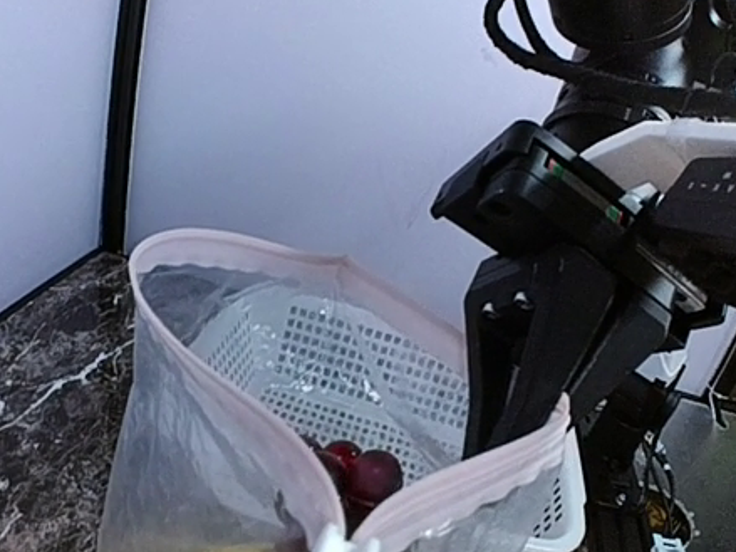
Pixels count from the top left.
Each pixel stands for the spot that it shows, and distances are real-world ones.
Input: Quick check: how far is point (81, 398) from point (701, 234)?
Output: Around 564 mm.
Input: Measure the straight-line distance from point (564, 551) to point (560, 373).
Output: The distance is about 280 mm.
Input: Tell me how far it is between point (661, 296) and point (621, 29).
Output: About 90 mm.
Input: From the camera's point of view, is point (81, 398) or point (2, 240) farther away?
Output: My answer is point (2, 240).
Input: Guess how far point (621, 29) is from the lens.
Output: I'd estimate 175 mm.
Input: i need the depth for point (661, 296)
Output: Roughly 166 mm from the viewpoint.
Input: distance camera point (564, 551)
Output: Somewhere near 367 mm.
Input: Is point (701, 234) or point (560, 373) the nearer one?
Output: Point (701, 234) is nearer.
